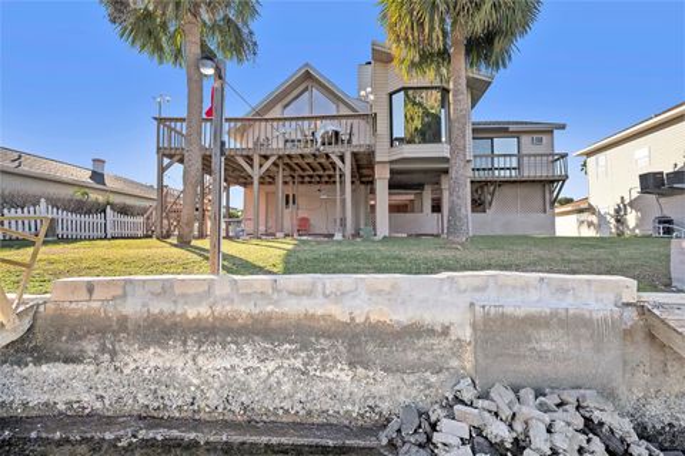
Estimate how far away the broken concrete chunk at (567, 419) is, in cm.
308.3
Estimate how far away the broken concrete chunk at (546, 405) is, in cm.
321.7
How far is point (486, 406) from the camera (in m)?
3.213
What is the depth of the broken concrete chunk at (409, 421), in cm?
327.1
